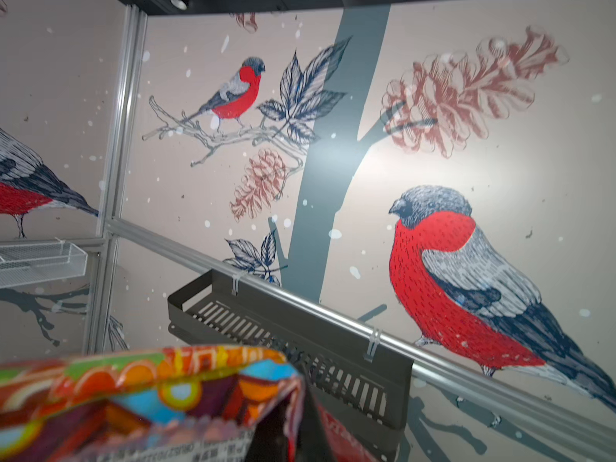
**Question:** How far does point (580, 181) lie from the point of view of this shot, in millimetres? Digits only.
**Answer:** 381

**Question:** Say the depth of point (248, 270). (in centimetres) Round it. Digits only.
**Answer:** 58

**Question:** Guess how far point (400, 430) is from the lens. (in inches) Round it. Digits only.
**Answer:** 12

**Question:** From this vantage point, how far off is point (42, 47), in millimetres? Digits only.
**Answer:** 499

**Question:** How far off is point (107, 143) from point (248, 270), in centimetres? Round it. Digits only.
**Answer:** 51

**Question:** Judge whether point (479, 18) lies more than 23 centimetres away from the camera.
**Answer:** Yes.

